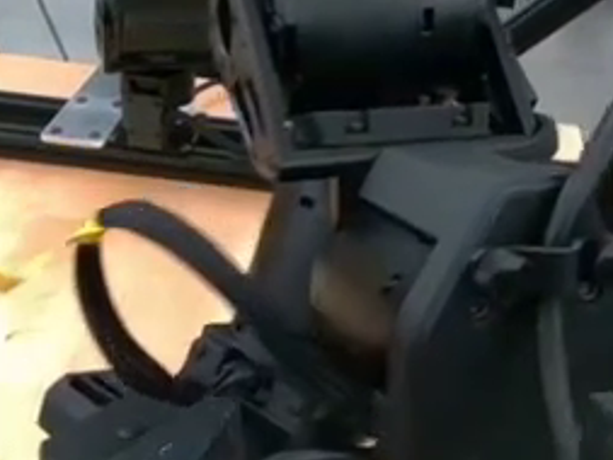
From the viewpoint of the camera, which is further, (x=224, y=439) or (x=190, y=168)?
(x=190, y=168)

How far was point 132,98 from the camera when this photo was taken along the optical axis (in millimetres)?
604

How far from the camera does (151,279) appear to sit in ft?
1.712

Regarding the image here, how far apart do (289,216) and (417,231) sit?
0.165 feet

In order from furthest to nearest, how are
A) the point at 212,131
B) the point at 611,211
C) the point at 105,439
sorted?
the point at 212,131 → the point at 611,211 → the point at 105,439

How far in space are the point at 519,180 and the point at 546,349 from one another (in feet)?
0.113

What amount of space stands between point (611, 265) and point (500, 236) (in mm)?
27

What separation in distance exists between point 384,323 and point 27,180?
511 mm

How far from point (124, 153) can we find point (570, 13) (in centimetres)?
33.8

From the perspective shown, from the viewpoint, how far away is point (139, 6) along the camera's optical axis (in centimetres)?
53.1

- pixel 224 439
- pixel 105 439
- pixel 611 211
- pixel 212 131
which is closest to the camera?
pixel 224 439

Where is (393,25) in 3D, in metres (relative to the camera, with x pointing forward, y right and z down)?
(0.199, 0.022, -0.050)

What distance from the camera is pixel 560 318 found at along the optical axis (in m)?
0.154

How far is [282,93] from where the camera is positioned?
19.5 cm

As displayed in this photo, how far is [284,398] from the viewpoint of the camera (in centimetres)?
18.7

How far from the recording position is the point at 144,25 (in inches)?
21.32

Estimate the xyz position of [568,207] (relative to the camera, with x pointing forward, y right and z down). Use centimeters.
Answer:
(15.4, 5.2, -0.4)

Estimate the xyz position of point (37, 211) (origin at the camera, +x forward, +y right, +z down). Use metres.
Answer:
(0.577, -0.192, -0.012)

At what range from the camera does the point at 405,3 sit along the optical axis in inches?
7.92

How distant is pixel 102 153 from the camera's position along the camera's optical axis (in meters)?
0.619

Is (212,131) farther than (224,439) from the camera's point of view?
Yes

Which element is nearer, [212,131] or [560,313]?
[560,313]
